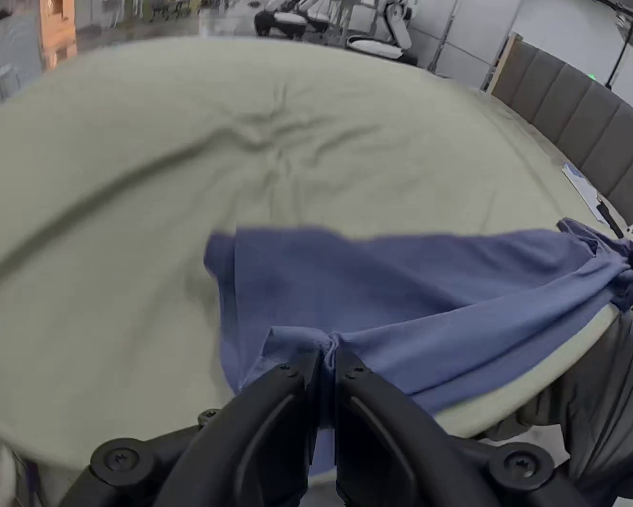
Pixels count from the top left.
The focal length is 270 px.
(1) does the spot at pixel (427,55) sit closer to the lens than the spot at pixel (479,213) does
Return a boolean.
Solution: False
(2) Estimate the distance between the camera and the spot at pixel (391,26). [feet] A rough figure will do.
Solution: 6 feet.
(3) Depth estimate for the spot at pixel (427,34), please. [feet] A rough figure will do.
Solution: Depth: 9 feet.
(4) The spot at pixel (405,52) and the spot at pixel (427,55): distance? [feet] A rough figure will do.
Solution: Approximately 4 feet.
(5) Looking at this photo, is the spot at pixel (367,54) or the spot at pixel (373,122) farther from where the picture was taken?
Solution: The spot at pixel (367,54) sits farther back.
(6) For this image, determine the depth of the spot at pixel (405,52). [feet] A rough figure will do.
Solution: Maybe 7 feet.
